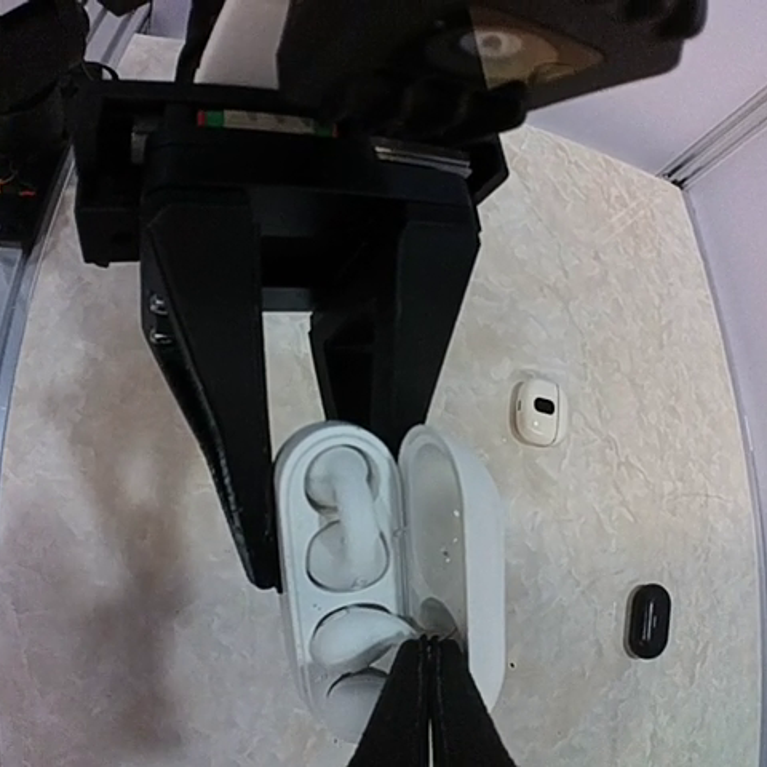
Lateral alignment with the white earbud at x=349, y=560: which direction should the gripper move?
left
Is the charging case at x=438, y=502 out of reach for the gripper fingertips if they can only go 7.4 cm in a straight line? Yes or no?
no
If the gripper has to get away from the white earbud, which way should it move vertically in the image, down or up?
down
